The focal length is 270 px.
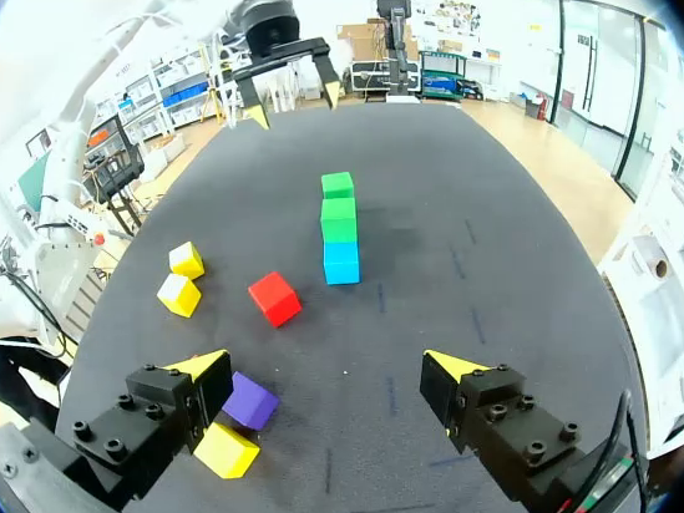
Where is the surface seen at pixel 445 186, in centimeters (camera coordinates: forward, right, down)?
(34.3, 14.6, -10.0)

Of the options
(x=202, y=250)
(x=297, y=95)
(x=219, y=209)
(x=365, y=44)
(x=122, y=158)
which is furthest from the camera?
(x=297, y=95)

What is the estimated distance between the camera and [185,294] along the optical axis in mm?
222

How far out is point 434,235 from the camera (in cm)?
27.8

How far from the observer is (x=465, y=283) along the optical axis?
9.14 inches

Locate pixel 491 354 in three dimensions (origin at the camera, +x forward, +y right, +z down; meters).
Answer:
(0.181, 0.124, 0.080)

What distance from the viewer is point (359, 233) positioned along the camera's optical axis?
291 millimetres

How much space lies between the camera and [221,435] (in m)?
0.130

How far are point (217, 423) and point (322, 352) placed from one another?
100 mm

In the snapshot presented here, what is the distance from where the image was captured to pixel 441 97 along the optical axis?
3198mm

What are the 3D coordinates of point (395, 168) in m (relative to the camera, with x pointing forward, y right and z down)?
(0.382, 0.082, -0.134)

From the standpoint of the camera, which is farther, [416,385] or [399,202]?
[399,202]

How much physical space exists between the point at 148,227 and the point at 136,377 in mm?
410

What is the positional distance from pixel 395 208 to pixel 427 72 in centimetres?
392.0

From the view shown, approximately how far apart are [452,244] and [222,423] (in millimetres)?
278

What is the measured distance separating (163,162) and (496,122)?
4017 mm

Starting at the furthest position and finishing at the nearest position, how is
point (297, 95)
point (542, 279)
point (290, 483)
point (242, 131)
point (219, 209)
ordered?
point (297, 95), point (242, 131), point (219, 209), point (542, 279), point (290, 483)

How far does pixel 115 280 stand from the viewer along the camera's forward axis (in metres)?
0.281

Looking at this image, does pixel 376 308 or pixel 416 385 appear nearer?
pixel 416 385

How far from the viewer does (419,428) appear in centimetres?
15.1

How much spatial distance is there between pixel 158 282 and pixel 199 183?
0.761 feet

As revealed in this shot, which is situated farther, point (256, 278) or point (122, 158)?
point (122, 158)

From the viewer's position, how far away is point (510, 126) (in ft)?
8.109
